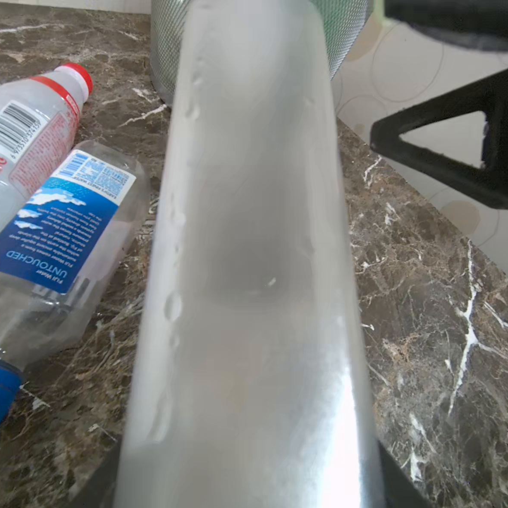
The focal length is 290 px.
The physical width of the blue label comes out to 41 millimeters.
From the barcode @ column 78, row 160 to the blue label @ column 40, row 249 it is 66 millimeters.
